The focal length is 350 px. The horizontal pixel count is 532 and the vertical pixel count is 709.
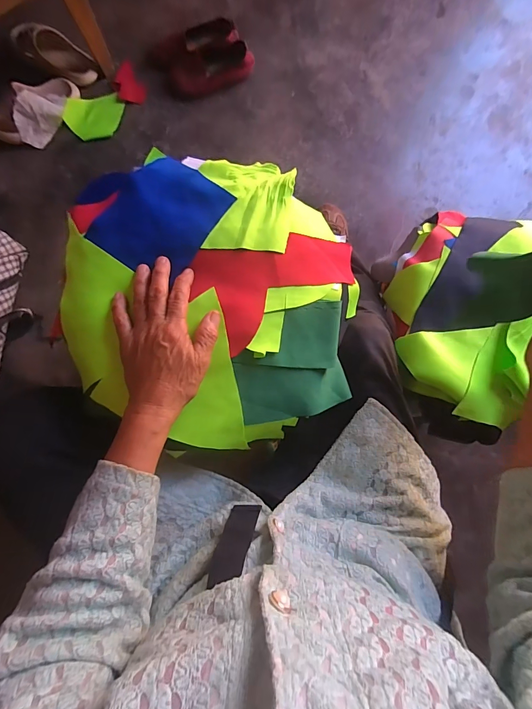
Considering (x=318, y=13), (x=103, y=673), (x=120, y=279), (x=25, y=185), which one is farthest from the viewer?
(x=318, y=13)

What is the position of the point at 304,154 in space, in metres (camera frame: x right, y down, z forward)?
(0.101, -0.526, 0.906)

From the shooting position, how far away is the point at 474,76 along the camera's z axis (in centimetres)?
97.3

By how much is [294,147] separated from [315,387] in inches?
30.09

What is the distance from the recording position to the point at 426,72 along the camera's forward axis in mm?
960

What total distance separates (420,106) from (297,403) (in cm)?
98.9

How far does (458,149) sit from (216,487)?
3.495ft

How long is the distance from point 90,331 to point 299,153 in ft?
2.538

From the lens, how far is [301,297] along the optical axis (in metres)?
0.399

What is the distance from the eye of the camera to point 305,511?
1.294 ft

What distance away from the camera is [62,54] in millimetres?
850

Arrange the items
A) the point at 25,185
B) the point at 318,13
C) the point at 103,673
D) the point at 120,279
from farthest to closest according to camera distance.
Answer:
1. the point at 318,13
2. the point at 25,185
3. the point at 120,279
4. the point at 103,673

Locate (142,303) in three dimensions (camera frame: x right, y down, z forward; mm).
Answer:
(-132, -55, 370)

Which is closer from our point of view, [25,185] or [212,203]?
[212,203]

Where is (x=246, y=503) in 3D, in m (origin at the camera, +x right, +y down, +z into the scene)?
(-0.022, 0.173, 0.400)

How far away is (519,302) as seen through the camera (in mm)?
374

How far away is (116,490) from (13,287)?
2.331 feet

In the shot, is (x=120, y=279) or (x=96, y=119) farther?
(x=96, y=119)

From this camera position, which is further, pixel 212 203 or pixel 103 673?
pixel 212 203

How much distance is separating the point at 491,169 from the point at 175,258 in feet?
3.297

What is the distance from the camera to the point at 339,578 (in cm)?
27.7

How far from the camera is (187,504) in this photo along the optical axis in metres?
0.420

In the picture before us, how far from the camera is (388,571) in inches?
12.83
